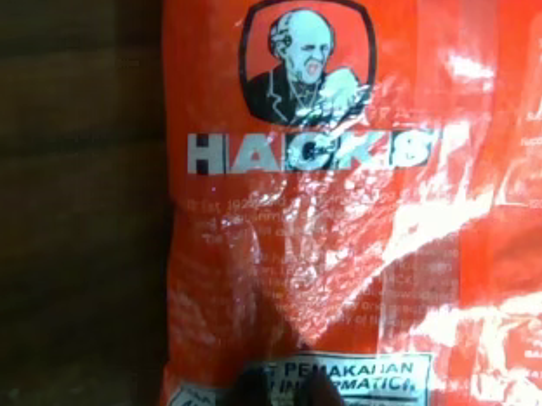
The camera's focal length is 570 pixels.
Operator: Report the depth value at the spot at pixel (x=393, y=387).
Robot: Somewhere near 0.090 m.
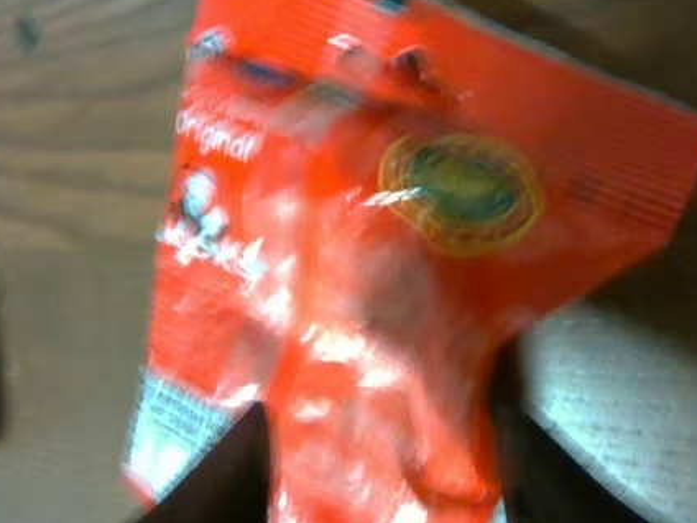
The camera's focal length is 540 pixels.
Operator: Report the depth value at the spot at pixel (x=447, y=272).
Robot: Somewhere near 0.095 m.
